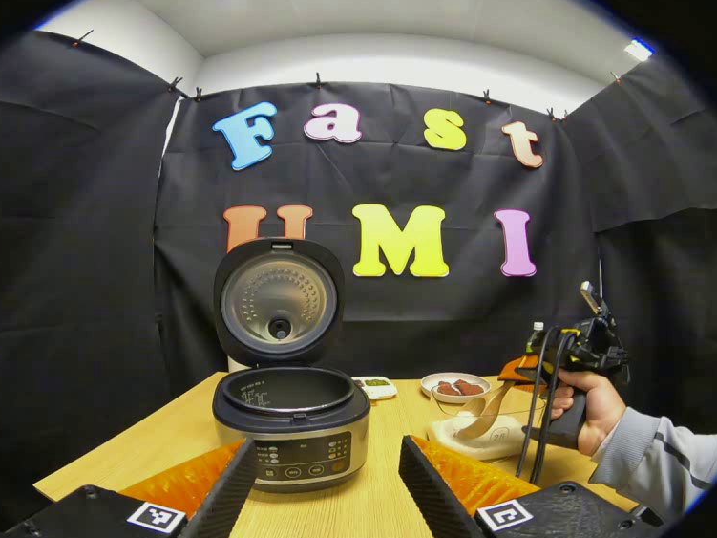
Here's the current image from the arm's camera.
### Toward the lid at (281, 272), how far does the rice cooker at (272, 334) need to go in each camera direction: left/right, up/down, forward/back? Round it.
0.02 m right, 0.12 m up and 0.04 m back

### Is the 0.11 m finger gap too small to fit the lid? Reply YES or NO.
YES

